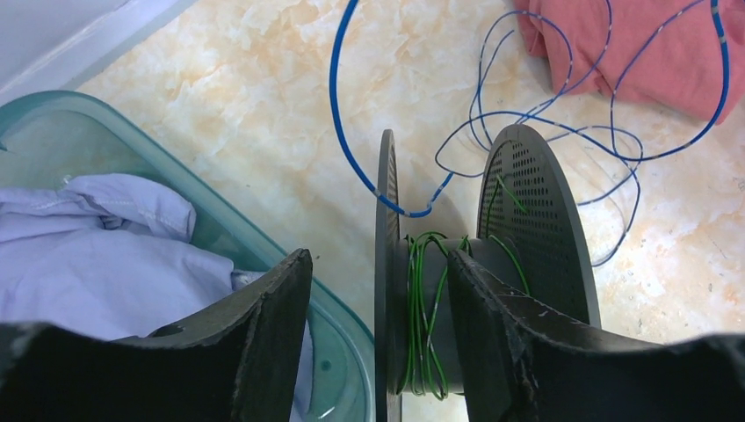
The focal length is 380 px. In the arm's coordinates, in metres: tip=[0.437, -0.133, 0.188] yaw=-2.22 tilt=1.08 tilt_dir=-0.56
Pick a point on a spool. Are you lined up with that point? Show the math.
Spool: at (538, 230)
Spot straight below the gripper: (380, 261)
Error right in the picture ≈ 0.070 m
Error up in the picture ≈ 0.015 m
Picture right, in the arm's axes = (cos(yaw), sin(yaw)) = (cos(-2.22), sin(-2.22)) = (-0.605, -0.797)
Picture up, in the arm's axes = (-sin(yaw), cos(yaw)) = (0.797, -0.605)
Move = error right × picture right + error up × picture up = 0.070 × (-0.605, -0.797) + 0.015 × (0.797, -0.605) = (-0.030, -0.065) m
Target = tip + move = (0.437, -0.133) + (-0.030, -0.065) = (0.407, -0.198) m
Length of the move = √((-0.030)² + (-0.065)²) = 0.072 m
Lined up (within 0.02 m)? 0.072 ≥ 0.02, so no
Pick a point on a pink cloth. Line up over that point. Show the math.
Pink cloth: at (674, 76)
Spot straight below the gripper: (380, 261)
Error right in the picture ≈ 0.198 m
Error up in the picture ≈ 0.141 m
Picture right, in the arm's axes = (cos(yaw), sin(yaw)) = (cos(-2.22), sin(-2.22)) = (-0.605, -0.797)
Picture up, in the arm's axes = (-sin(yaw), cos(yaw)) = (0.797, -0.605)
Move = error right × picture right + error up × picture up = 0.198 × (-0.605, -0.797) + 0.141 × (0.797, -0.605) = (-0.007, -0.243) m
Target = tip + move = (0.437, -0.133) + (-0.007, -0.243) = (0.430, -0.376) m
Length of the move = √((-0.007)² + (-0.243)²) = 0.243 m
Lined up already (within 0.02 m)? 0.243 ≥ 0.02, so no
